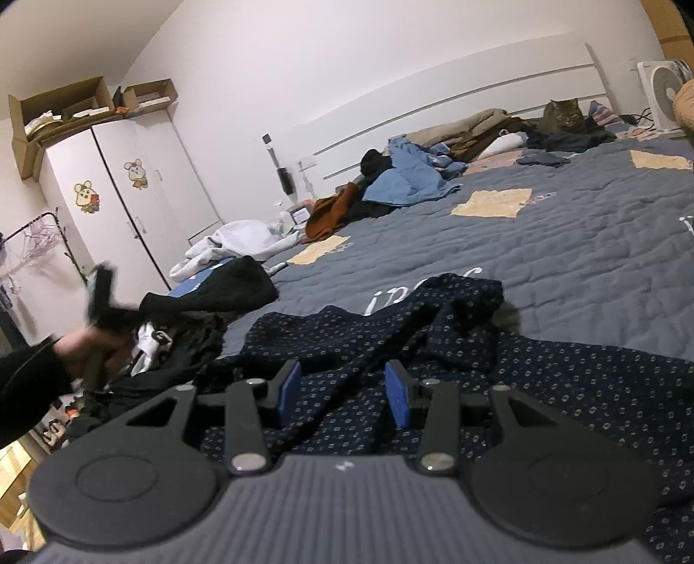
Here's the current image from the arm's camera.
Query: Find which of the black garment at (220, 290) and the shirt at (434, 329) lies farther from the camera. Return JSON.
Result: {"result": "black garment"}
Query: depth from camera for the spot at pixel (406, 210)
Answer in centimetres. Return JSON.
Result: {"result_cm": 98.8}
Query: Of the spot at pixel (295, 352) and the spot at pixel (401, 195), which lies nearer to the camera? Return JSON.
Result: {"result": "spot at pixel (295, 352)"}
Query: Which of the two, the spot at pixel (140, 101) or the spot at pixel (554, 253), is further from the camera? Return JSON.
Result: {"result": "spot at pixel (140, 101)"}
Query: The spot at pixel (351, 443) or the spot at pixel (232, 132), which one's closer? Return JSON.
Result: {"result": "spot at pixel (351, 443)"}
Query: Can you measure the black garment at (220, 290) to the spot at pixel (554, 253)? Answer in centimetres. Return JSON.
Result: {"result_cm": 73.3}
